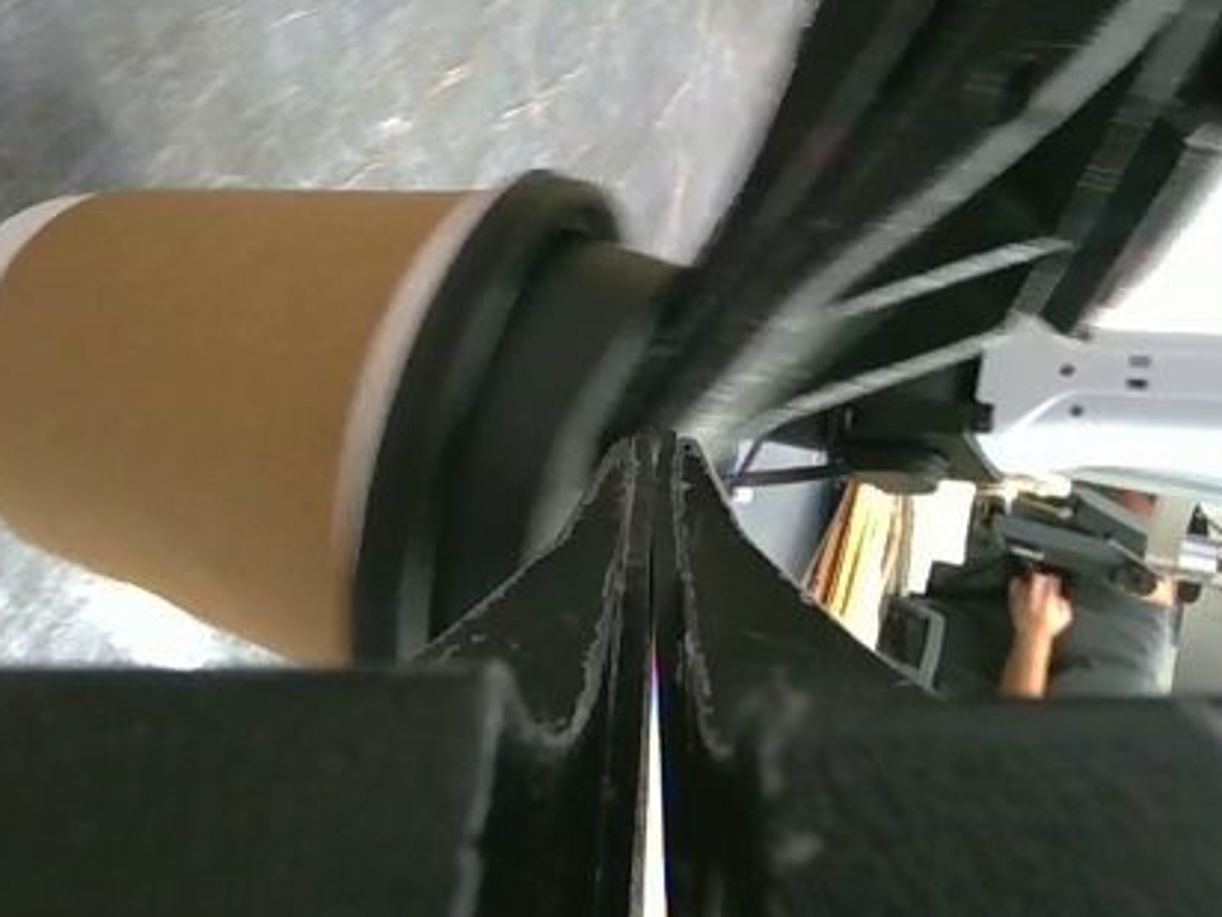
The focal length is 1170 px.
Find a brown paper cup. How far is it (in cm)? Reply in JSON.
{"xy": [164, 369], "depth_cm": 16.0}
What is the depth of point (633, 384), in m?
0.172
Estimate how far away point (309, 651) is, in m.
0.154
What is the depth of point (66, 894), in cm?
3.0
